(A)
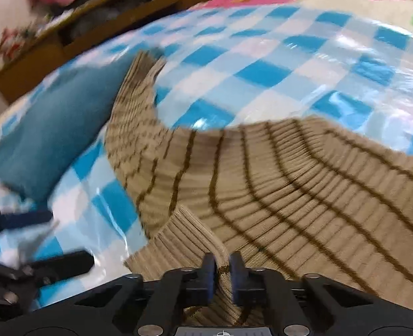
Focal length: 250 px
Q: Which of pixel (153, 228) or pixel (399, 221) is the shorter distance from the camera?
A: Pixel (399, 221)
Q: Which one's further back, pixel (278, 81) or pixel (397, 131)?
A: Pixel (278, 81)
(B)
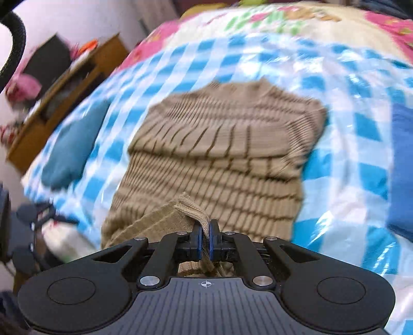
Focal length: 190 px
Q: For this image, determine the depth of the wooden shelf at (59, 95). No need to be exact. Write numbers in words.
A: Nine hundred ninety-three millimetres
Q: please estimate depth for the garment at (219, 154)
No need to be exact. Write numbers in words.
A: Two hundred ninety-four millimetres
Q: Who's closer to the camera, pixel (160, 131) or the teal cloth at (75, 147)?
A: Pixel (160, 131)
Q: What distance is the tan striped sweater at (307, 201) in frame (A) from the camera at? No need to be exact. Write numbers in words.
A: One hundred seventy millimetres
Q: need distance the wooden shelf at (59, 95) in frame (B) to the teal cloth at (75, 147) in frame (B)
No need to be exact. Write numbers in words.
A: One thousand five millimetres
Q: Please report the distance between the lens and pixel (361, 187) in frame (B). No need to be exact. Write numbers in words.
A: One hundred ninety-four millimetres
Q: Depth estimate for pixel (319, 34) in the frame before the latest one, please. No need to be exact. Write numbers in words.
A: Three hundred thirty-one millimetres
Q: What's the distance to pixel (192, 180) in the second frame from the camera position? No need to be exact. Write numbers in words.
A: Three hundred five millimetres
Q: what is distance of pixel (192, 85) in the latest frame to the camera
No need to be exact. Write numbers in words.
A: Four hundred seventy millimetres
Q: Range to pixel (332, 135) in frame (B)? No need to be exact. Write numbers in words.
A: Two hundred fifty-two millimetres
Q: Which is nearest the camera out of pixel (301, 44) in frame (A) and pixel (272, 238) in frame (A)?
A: Pixel (272, 238) in frame (A)
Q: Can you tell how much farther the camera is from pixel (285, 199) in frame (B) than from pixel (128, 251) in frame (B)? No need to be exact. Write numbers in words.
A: One hundred fifty-four millimetres
